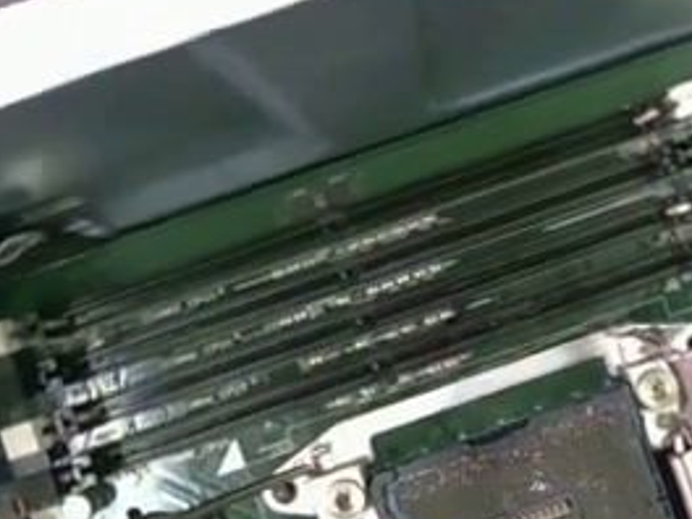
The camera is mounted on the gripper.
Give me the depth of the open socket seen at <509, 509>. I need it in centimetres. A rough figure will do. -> approx. 22 centimetres
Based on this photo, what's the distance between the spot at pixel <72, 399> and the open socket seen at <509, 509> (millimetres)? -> approx. 94 millimetres
